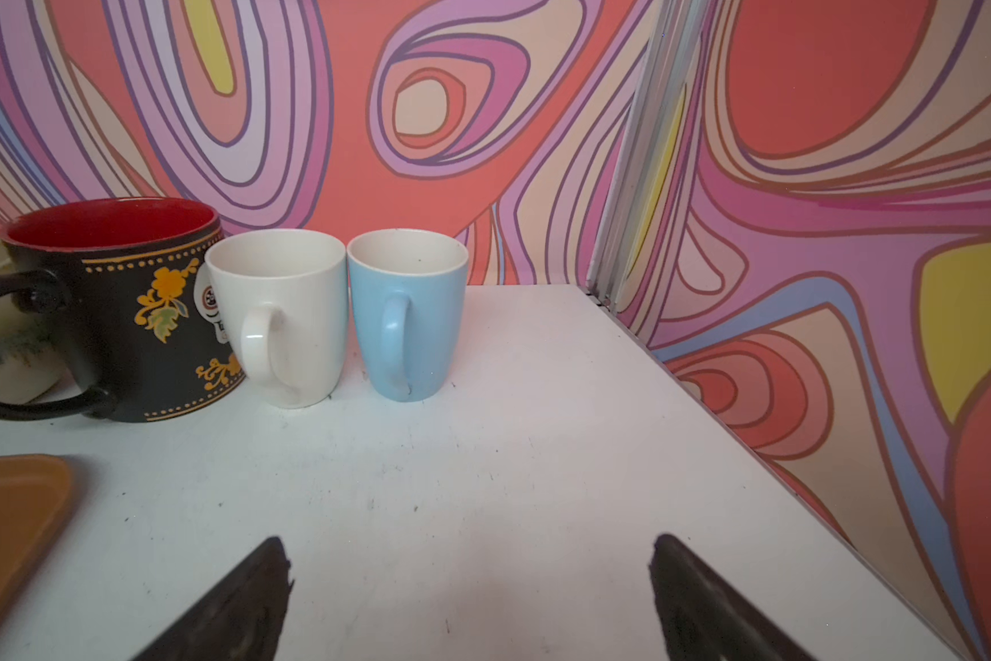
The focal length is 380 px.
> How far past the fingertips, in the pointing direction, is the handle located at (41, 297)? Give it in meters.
0.121 m
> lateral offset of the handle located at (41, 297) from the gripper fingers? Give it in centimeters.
21.0 cm left
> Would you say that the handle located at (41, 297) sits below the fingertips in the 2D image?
no
